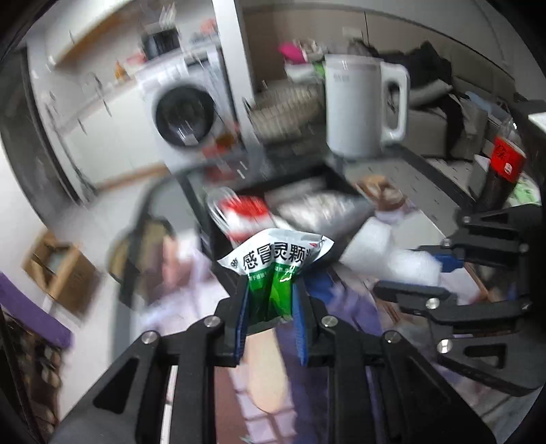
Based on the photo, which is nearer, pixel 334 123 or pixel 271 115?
pixel 334 123

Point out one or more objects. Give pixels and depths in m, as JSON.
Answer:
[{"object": "crumpled green-and-white foil sachet", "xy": [274, 273], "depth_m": 0.112}]

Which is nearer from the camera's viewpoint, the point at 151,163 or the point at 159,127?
the point at 159,127

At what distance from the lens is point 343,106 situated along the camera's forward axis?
364mm

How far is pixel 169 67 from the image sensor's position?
91.5 centimetres

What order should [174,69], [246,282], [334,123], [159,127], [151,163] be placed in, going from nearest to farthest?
[246,282], [334,123], [174,69], [159,127], [151,163]

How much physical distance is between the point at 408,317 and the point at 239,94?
1383 mm

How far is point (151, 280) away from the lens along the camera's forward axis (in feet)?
0.871

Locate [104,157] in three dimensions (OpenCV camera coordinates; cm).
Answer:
(-154.4, -63.8, 139.7)

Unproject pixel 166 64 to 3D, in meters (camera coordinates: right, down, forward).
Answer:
(-0.670, -1.035, 0.899)

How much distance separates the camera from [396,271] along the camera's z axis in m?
0.116

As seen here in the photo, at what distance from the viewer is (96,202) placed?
1.527m

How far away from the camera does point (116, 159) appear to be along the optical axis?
1434 mm

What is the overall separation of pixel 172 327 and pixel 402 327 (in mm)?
260

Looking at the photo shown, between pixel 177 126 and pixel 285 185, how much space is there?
4.372 feet

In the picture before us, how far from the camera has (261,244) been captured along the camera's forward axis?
11.4cm

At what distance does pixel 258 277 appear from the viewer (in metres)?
0.109

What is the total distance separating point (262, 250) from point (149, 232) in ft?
1.239
